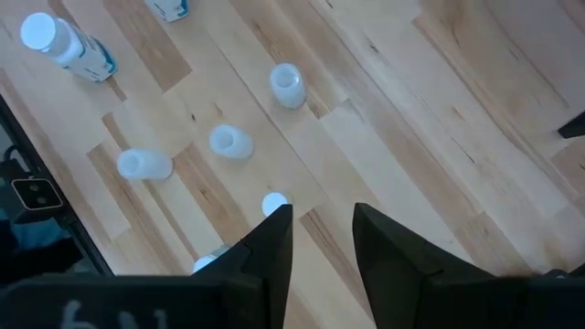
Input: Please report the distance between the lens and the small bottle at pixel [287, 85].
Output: about 30.2 cm
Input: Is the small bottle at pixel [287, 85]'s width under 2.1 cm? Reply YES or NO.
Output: NO
